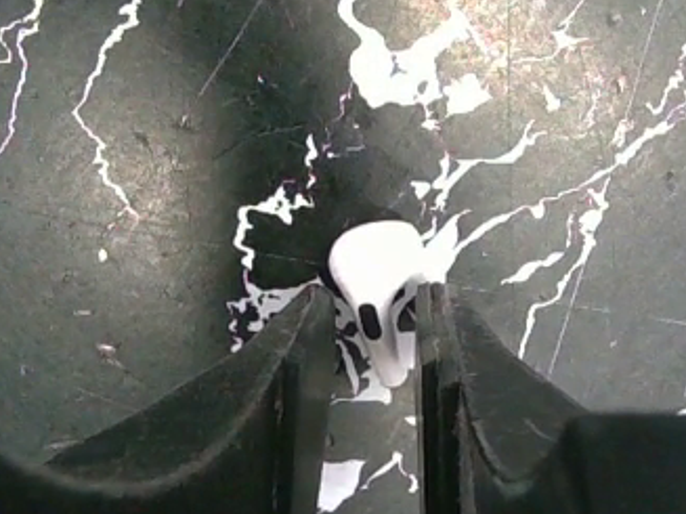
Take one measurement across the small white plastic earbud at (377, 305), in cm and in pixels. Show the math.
Actual size ≈ 2.9 cm
Opposite edges: (377, 223), (377, 374)
Apparent size = 374 − 223 = 151 px
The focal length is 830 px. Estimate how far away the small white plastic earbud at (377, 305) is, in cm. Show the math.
Distance from the camera = focal length × actual size / apparent size = 830 × 2.9 / 151 = 15.9 cm
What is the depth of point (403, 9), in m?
0.140
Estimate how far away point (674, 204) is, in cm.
15.7
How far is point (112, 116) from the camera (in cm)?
13.9
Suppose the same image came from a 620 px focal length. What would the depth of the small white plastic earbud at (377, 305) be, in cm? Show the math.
Distance from the camera = focal length × actual size / apparent size = 620 × 2.9 / 151 = 11.9 cm
